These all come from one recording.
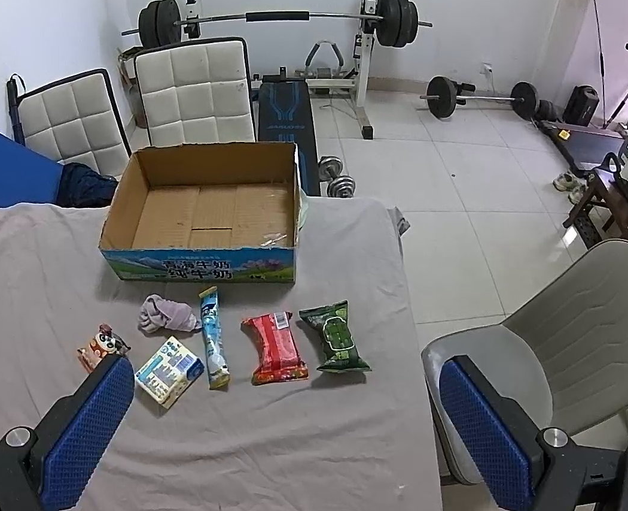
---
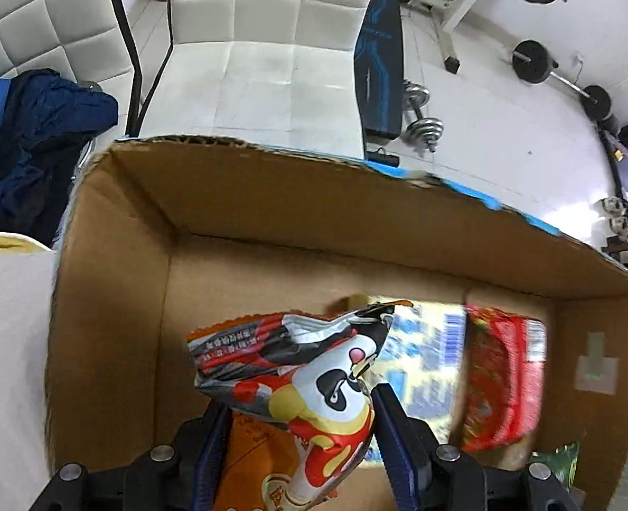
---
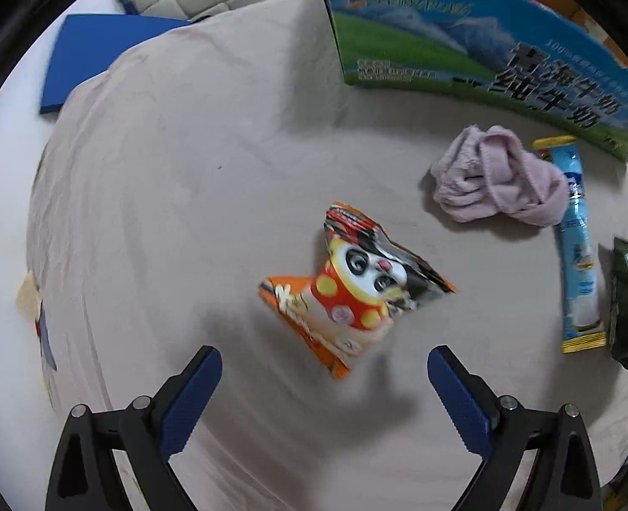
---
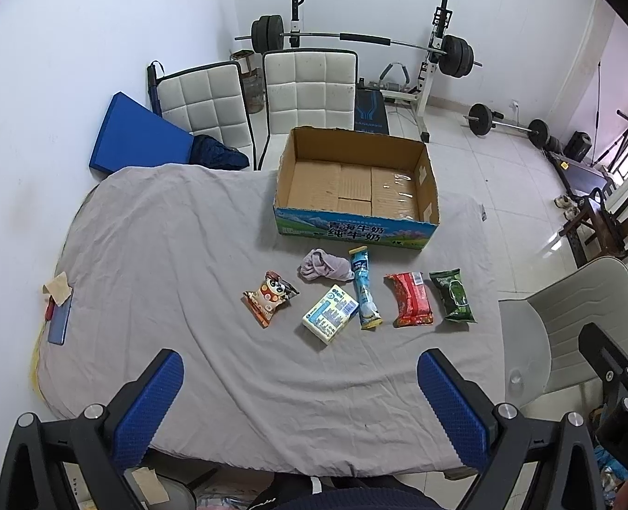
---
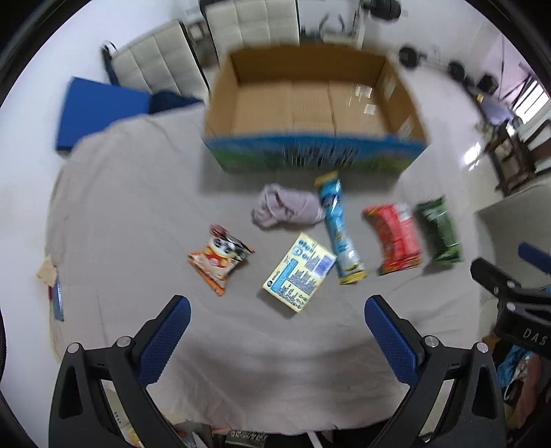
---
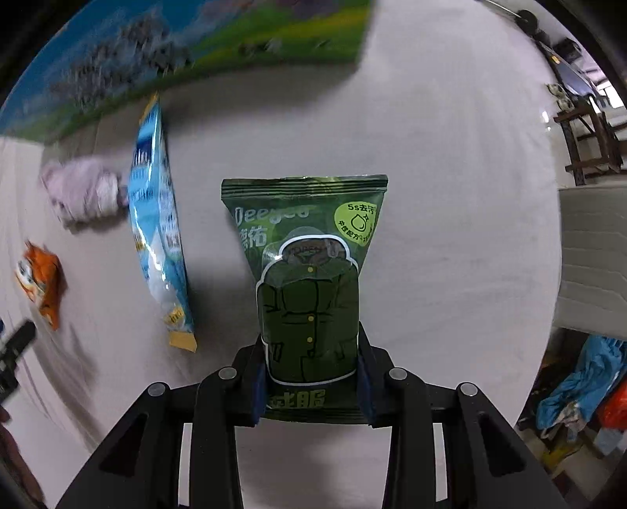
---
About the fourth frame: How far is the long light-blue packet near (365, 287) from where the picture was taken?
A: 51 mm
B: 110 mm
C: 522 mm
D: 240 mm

C

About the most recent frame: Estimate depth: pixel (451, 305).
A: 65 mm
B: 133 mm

B

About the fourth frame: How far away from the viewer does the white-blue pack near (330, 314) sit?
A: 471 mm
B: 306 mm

A

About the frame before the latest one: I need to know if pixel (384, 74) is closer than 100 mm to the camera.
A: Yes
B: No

B

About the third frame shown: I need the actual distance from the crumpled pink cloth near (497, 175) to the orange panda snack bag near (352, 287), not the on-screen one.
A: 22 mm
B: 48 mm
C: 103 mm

C

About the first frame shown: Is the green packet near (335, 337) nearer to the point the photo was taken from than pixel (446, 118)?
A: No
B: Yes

B

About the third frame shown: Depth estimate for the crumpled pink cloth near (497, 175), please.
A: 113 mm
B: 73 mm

A

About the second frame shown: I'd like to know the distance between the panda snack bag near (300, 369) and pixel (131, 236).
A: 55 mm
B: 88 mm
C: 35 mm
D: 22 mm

B

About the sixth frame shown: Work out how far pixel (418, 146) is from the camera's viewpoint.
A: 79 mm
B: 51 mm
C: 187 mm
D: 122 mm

D

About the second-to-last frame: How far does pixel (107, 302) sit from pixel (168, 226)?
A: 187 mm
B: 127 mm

A

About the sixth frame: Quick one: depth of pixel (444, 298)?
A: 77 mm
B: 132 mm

B

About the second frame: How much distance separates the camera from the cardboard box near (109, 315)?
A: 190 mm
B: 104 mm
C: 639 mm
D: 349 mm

B

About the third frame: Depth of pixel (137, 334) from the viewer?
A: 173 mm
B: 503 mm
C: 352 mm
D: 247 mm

A

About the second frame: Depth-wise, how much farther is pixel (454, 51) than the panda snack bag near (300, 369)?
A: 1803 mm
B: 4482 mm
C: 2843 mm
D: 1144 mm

D

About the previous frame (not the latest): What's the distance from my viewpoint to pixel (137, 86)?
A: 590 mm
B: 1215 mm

A

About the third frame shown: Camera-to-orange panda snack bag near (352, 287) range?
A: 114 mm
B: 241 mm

A

